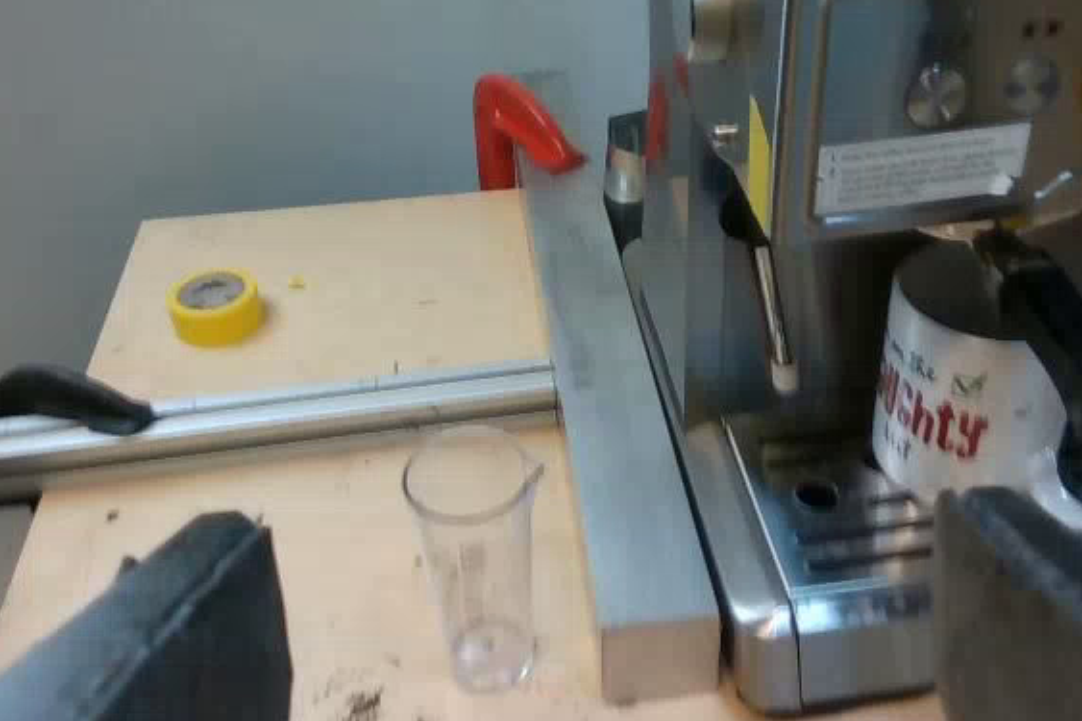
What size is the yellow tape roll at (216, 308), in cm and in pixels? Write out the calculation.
True size ~ 5.4 cm
Edges: (171, 319), (259, 297)
Size in the image = sqrt((259 - 171)**2 + (319 - 297)**2) = 91 px
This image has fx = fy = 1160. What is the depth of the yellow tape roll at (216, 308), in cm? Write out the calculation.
Distance from the camera = focal length * true size / size in the image = 1160 * 5.4 / 91 = 68.8 cm
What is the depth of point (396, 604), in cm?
56.0
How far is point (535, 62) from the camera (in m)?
0.939
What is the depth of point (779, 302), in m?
0.531
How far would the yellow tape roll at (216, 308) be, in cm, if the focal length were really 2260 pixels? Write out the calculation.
Distance from the camera = focal length * true size / size in the image = 2260 * 5.4 / 91 = 134.1 cm
